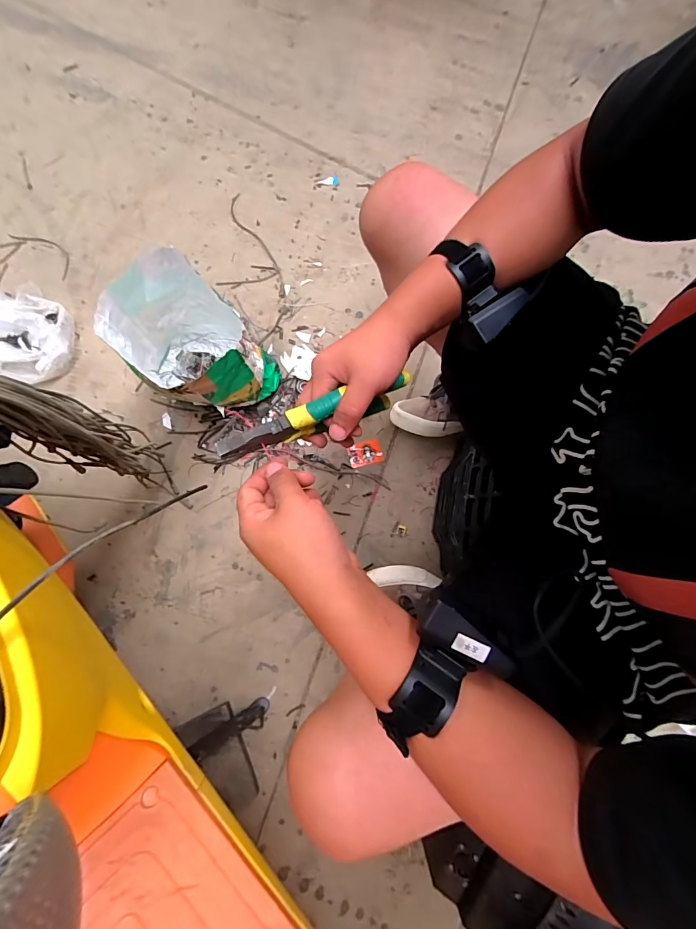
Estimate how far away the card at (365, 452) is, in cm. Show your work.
Opposite edges: (348, 458), (382, 449)
Actual span: about 7.3 cm
Span in the image = sqrt((382 - 348)^2 + (458 - 449)^2) = 35 px
Focal length: about 390 px
Distance = focal length * actual span / span in the image = 390 * 7.3 / 35 = 81.3 cm
